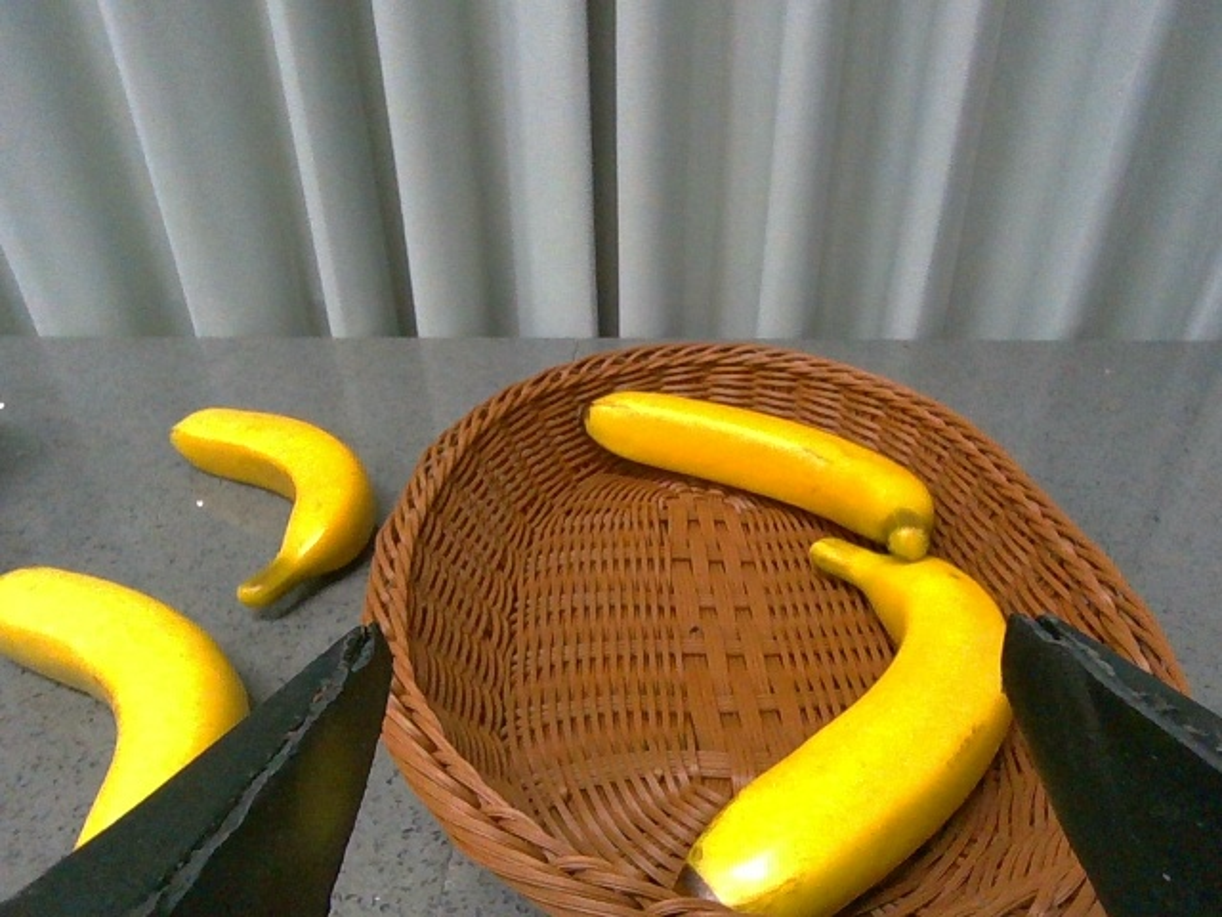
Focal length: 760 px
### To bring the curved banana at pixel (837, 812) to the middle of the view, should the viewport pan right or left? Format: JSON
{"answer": "right"}

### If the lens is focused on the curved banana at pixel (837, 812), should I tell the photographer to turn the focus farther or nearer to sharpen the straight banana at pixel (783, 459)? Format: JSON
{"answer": "farther"}

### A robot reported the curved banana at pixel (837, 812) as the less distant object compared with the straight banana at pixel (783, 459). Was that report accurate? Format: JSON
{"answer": "yes"}

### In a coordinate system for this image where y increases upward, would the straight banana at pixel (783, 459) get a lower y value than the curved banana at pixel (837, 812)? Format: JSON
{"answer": "no"}

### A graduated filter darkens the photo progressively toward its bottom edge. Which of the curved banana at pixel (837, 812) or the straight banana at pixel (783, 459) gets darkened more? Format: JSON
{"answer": "the curved banana"}

